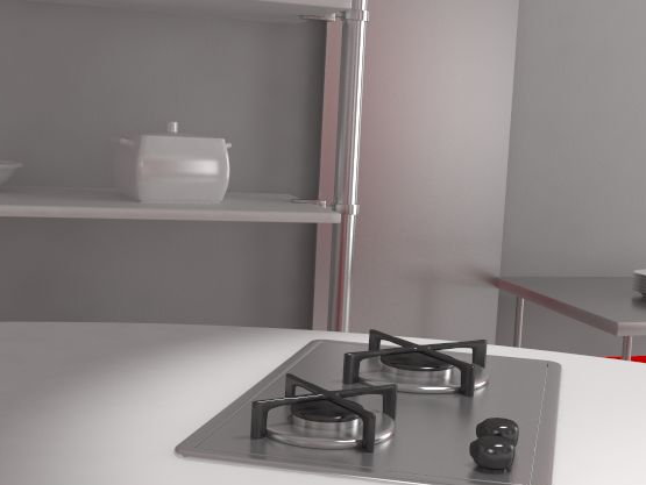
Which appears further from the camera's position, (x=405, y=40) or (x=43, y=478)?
(x=405, y=40)

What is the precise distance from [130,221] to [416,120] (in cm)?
88

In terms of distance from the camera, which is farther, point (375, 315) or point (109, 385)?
point (375, 315)

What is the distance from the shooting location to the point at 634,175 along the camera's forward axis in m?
3.37

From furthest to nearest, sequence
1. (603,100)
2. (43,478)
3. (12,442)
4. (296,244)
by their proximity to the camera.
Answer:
(603,100), (296,244), (12,442), (43,478)

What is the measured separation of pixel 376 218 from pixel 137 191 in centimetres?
83

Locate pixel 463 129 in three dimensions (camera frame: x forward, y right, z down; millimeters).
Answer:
(3102, 427, -342)

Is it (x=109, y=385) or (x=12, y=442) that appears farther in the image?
(x=109, y=385)

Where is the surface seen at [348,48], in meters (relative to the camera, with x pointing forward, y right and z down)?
(2.70, 0.07, -0.51)

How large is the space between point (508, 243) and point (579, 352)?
18.4 inches

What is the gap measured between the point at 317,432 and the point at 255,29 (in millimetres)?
2238

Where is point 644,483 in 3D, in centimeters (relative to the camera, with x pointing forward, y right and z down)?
(81, 26, 19)

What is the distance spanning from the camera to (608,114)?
3310 mm

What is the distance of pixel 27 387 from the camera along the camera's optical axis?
1.02 metres

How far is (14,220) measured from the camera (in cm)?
286

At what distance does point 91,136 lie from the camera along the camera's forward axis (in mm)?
2882

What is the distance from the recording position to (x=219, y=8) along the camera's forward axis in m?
2.63

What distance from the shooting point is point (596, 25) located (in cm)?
326

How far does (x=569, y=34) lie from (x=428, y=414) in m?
2.52

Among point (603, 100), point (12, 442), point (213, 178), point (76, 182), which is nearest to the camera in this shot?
point (12, 442)

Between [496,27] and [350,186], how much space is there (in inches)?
29.8

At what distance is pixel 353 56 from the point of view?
270cm

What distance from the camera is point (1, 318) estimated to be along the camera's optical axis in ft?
9.46
